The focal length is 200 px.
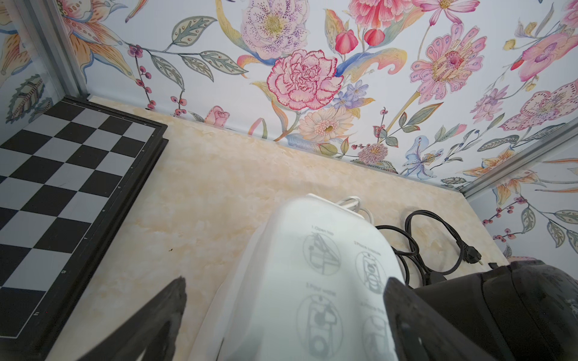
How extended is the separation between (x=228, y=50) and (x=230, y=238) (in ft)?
1.045

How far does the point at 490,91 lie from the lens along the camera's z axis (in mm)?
479

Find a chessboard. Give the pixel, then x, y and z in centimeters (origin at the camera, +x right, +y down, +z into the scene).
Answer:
(62,187), at (-28.5, 1.4, 25.8)

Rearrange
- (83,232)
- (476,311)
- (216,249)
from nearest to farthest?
(476,311) → (83,232) → (216,249)

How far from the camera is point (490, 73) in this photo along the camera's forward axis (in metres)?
0.445

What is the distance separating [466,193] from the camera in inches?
30.34

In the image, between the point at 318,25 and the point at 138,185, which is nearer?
the point at 138,185

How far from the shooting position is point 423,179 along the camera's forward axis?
0.721m

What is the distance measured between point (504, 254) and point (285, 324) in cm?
93.0

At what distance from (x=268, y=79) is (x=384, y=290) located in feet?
1.355

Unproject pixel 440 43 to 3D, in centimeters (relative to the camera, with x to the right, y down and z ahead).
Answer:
(30.2, -24.2, 39.5)

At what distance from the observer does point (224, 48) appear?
37.5cm

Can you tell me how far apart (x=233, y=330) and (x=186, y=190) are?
0.311 meters

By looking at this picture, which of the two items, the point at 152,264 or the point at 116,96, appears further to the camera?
the point at 116,96

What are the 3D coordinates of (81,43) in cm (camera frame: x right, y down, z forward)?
(-36.3, -22.0, 35.7)

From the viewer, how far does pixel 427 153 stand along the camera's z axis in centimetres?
62.4

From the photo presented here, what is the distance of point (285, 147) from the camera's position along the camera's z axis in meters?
0.521

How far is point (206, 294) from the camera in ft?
0.919
